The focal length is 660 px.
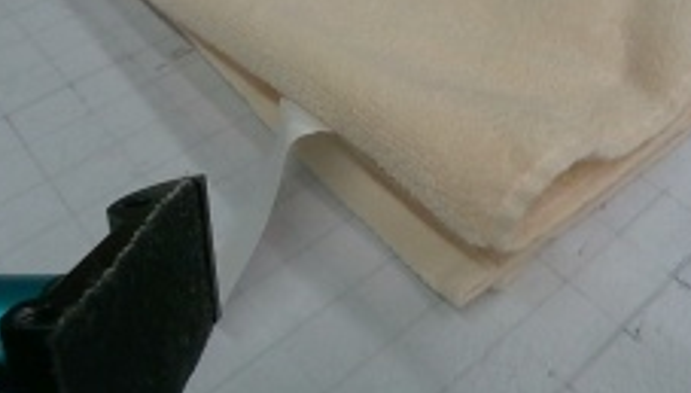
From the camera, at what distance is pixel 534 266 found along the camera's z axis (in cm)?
18.5

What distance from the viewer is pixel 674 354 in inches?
6.45

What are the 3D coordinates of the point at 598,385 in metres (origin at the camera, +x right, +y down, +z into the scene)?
(0.063, 0.047, 0.161)

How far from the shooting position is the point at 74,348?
0.069 meters

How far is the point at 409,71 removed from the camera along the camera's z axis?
191mm

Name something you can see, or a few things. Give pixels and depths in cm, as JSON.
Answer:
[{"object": "label", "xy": [254, 223], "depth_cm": 20.0}]

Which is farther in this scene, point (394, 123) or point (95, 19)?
point (95, 19)

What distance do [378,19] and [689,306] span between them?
5.07 inches

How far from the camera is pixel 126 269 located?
7.9 centimetres

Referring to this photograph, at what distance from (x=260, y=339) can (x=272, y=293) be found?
1.4 centimetres

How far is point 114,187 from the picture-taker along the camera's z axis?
216mm

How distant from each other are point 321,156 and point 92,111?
0.087m

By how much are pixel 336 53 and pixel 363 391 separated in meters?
0.094

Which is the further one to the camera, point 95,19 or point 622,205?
point 95,19

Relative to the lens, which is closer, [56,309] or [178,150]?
[56,309]

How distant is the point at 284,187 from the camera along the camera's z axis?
0.689 feet

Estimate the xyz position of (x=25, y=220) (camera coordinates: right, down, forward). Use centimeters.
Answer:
(-9.7, 0.7, 21.1)

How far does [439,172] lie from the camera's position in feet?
0.535
